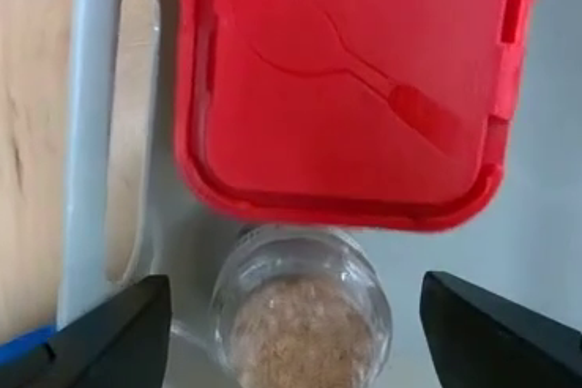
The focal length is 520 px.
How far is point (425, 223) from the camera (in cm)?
7.6
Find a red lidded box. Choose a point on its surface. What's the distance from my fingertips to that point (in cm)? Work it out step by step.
Where the fingertips would meet: at (309, 301), depth ≈ 10.9 cm
Red lidded box: at (349, 68), depth ≈ 6.8 cm
Forward = object depth - fingertip depth = 6.8 - 10.9 = -4.1 cm
Right of the fingertips ≈ 0.1 cm
Down from the fingertips ≈ -3.8 cm
Total distance = √(forward² + right² + down²) = √((-4.1)² + 0.1² + (-3.8)²) = 5.6 cm
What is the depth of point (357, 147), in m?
0.071
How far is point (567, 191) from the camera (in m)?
0.151
